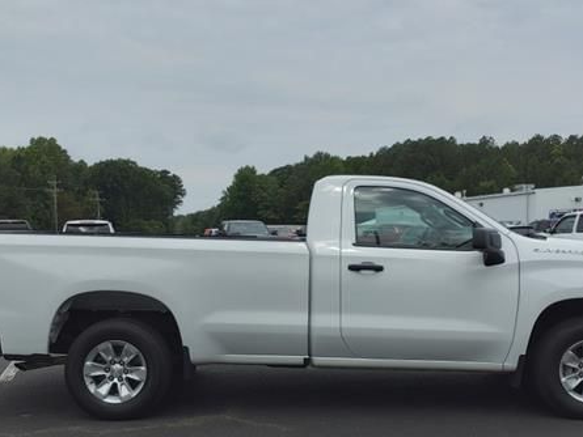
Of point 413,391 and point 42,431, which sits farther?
point 413,391

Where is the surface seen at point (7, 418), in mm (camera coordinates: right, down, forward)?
(-2302, 1625, 5455)

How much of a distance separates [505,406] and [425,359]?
3.26 ft

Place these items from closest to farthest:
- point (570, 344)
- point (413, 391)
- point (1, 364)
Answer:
point (570, 344)
point (413, 391)
point (1, 364)

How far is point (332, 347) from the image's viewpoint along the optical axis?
514 centimetres

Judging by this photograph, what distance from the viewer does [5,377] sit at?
690cm

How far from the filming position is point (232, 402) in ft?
19.0

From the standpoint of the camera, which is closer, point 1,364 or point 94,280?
point 94,280

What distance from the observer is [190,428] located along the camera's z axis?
199 inches

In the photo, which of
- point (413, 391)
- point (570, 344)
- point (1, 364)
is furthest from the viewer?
point (1, 364)

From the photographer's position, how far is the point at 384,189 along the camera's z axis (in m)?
5.39

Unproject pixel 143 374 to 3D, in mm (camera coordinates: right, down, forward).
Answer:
(-1166, 1239, 5261)

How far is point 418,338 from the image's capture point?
504 cm

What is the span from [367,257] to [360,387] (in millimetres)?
1676

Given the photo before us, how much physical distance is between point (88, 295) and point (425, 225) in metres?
2.72

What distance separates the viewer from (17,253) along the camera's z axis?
5.29 m

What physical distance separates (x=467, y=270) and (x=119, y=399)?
290cm

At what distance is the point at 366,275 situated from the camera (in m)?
5.08

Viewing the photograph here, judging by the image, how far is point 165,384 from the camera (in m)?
5.23

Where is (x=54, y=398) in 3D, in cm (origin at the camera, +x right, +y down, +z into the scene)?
(-214, 163, 605)

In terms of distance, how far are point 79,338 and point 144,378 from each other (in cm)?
60

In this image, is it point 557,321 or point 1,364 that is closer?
point 557,321

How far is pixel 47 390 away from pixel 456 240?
4.07 m
